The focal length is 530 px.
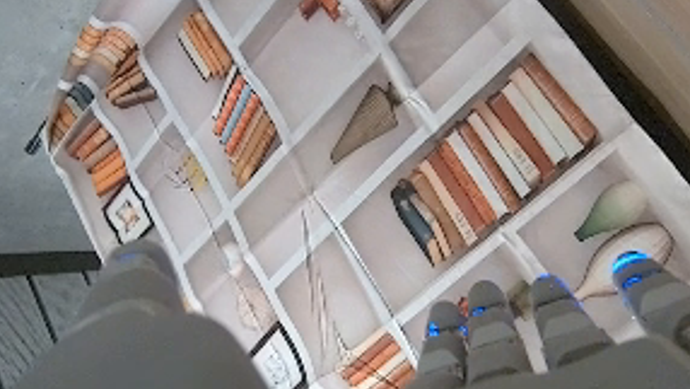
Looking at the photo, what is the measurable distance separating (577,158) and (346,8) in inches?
15.73

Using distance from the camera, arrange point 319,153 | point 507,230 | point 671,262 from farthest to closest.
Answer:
point 319,153
point 507,230
point 671,262

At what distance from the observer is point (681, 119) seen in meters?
0.57

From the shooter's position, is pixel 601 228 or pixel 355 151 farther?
pixel 355 151

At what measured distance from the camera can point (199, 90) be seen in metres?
0.95

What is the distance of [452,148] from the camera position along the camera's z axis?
727 mm

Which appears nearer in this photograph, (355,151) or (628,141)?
(628,141)

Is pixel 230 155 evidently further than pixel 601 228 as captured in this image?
Yes

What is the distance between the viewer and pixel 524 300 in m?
0.67

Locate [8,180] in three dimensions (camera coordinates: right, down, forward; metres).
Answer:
(-0.906, -0.030, 1.457)

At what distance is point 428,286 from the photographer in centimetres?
72.2

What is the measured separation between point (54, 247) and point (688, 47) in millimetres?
1892

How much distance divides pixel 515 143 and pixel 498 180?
0.05 metres

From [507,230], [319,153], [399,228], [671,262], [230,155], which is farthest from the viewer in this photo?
[230,155]

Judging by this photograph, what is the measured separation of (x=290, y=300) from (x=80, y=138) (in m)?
0.56

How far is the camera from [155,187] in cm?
98.3

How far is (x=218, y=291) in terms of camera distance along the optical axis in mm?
896

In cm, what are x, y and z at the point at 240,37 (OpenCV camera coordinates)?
(-17.3, -23.4, 90.8)

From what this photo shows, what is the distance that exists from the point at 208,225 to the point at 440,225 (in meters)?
0.42

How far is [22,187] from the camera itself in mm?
1511

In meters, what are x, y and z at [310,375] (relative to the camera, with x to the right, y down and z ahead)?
(-0.053, 0.256, 0.799)

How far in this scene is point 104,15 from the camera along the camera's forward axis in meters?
1.03

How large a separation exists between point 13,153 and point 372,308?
1134 mm
